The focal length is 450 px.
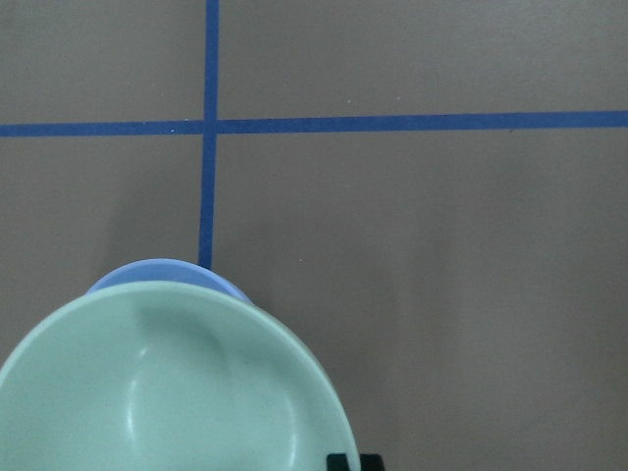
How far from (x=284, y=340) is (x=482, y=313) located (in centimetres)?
15.4

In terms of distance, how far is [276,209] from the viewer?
12.25 inches

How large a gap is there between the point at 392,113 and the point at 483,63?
0.211 ft

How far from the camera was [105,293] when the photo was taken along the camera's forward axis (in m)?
0.17

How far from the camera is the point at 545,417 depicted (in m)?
0.27

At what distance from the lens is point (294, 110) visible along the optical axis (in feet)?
1.02

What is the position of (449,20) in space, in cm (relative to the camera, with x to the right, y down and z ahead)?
(8.8, -13.8, 29.2)

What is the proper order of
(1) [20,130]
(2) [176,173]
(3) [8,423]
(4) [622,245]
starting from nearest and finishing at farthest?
(3) [8,423] < (4) [622,245] < (2) [176,173] < (1) [20,130]

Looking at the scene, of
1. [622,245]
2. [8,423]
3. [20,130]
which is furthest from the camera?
[20,130]

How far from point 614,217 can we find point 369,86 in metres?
0.17

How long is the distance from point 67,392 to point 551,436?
26.6 centimetres

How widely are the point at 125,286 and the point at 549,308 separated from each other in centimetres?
24.0

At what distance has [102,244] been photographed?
0.34 m

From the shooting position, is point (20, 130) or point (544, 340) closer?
point (544, 340)

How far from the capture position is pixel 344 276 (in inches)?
11.82

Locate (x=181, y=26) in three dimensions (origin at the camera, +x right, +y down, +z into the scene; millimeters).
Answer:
(-97, -152, 330)

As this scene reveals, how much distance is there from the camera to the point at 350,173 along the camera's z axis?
30.1cm

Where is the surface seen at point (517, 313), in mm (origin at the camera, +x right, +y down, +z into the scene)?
(125, 49, 279)

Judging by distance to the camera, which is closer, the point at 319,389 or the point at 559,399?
the point at 319,389

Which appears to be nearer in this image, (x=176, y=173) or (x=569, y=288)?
(x=569, y=288)

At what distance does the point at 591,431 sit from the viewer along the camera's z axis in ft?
0.88

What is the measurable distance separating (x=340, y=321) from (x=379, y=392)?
2.02 inches

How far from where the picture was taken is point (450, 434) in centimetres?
28.4
